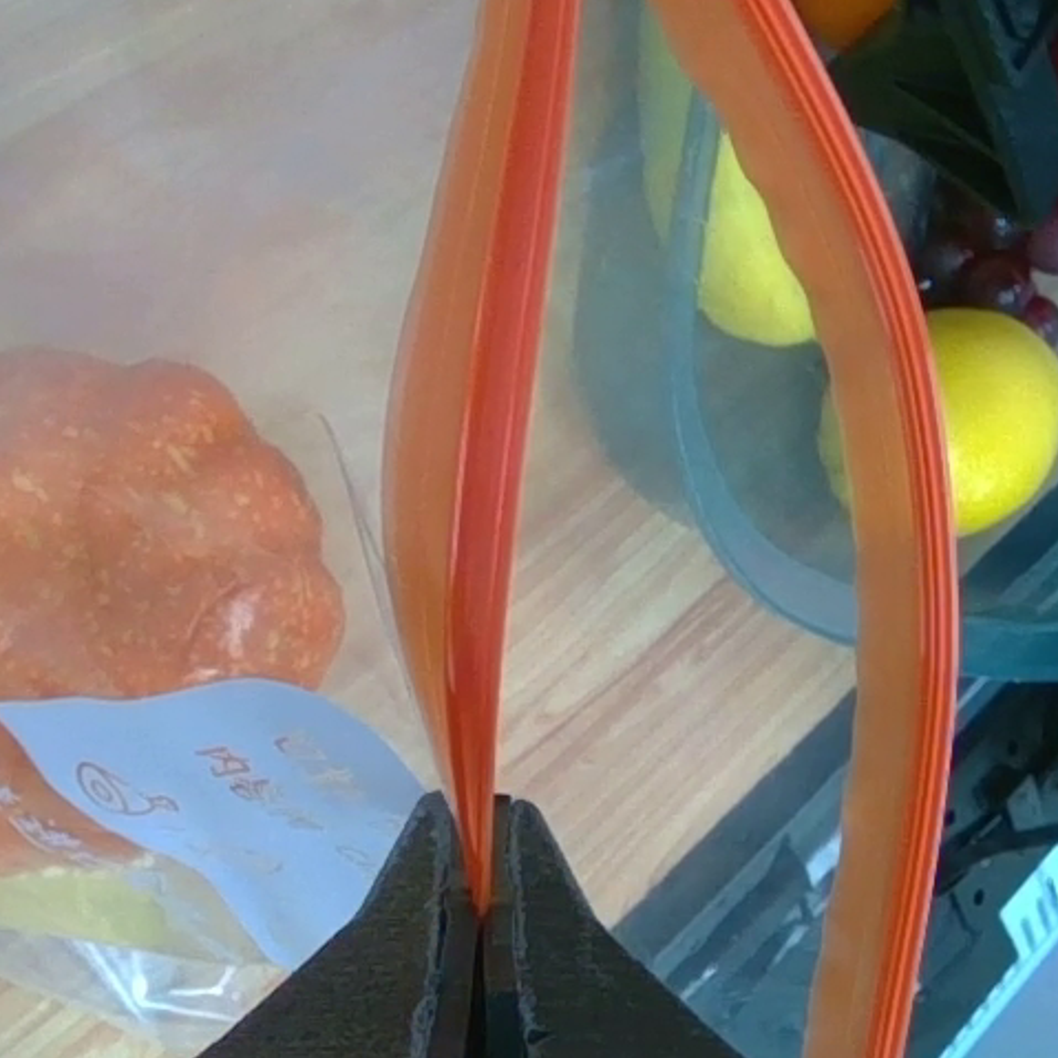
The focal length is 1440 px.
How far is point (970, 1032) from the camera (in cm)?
55.0
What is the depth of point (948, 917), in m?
0.52
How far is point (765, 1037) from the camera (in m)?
0.49
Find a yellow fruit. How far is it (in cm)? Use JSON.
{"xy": [1003, 376], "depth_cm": 41.1}
